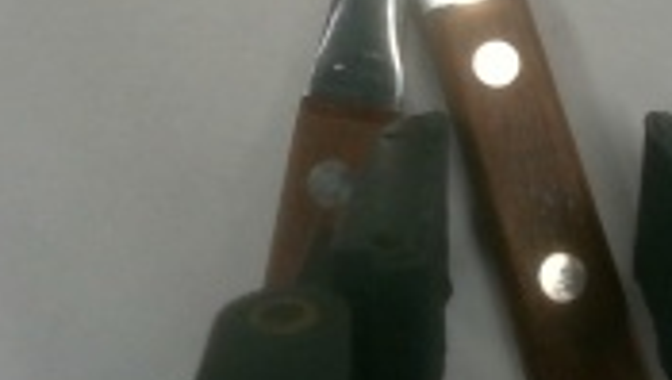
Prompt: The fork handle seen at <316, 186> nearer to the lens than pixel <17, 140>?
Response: yes

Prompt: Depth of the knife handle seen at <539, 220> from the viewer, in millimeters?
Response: Close to 101 millimeters.

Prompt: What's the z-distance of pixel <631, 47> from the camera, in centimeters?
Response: It's 11.0 centimeters away.

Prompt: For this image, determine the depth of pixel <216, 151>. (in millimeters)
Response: The depth is 121 millimeters.

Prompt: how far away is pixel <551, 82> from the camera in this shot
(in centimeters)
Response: That's 10.2 centimeters.

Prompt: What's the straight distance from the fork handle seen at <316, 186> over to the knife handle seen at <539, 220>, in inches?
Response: The distance is about 1.1 inches.

